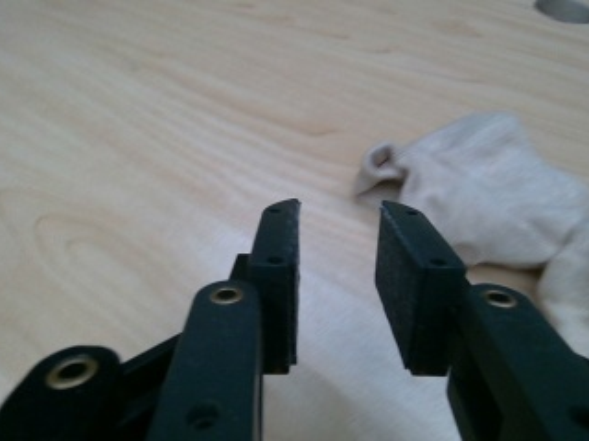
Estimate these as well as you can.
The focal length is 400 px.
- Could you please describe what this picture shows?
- A black two-fingered gripper is held open over a light wood-grain surface, with a crumpled pale grey cloth on the right.
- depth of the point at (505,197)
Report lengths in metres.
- Looks like 0.157 m.
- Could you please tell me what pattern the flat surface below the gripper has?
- Wood grain
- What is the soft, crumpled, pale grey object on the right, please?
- A piece of cloth
